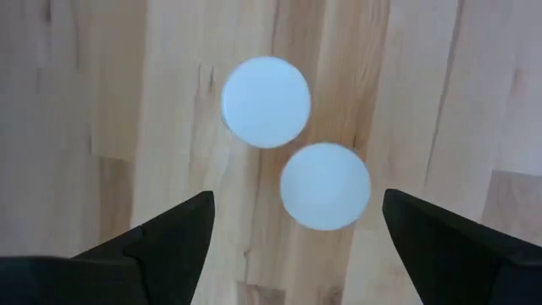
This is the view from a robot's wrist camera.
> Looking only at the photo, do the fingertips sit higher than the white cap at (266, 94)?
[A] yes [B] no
B
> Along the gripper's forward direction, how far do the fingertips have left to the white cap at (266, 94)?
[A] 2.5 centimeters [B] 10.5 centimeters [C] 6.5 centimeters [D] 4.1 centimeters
D
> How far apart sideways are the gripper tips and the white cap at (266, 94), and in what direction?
1.4 centimeters left
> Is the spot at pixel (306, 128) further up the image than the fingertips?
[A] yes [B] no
A
